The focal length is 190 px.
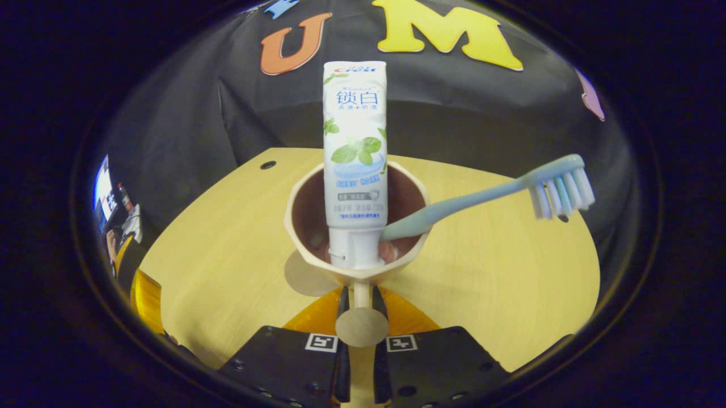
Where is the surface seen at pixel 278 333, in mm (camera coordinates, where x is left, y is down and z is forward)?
(43, 70, 61)

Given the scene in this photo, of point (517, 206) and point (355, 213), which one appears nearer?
point (355, 213)

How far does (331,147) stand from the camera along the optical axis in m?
0.09

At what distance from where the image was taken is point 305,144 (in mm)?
508

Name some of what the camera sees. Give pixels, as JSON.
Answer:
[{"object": "coaster", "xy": [304, 276]}, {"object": "cup", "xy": [305, 221]}]

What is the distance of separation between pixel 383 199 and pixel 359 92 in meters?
0.07

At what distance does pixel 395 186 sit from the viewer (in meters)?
0.12

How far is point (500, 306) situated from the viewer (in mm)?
134

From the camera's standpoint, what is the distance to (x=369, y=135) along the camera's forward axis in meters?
0.09

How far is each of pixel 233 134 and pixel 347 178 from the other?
79.4cm

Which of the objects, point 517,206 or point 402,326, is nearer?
point 402,326

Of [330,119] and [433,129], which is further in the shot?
[433,129]

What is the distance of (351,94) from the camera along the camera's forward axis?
0.264ft

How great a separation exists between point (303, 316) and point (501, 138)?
50.1 cm

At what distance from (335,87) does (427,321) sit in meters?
0.16

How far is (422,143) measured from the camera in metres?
0.41

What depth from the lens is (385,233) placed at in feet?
0.31

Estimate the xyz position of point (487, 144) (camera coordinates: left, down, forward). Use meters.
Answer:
(-0.297, -0.175, 0.339)
